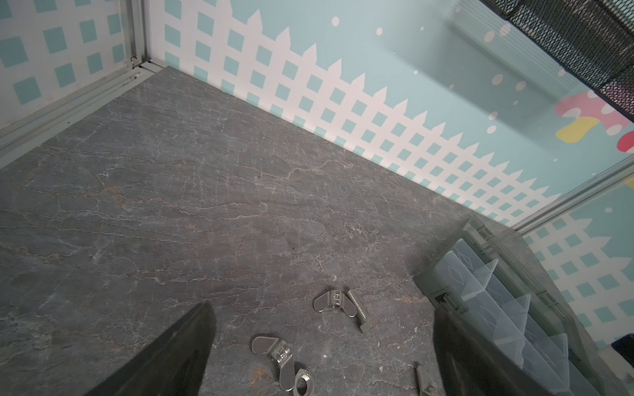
<question>To open up space between the gripper and the wing nut near (331, 301), which way should the gripper move sideways?</question>
<answer>Left</answer>
<question>If the silver hex nut near (302, 380) were slid to the wing nut near (331, 301), which way would it move in the image, down or up?</question>
<answer>Up</answer>
<question>Moving left or right — which one takes the gripper toward the silver screw near (360, 313)?</question>
<answer>Right</answer>
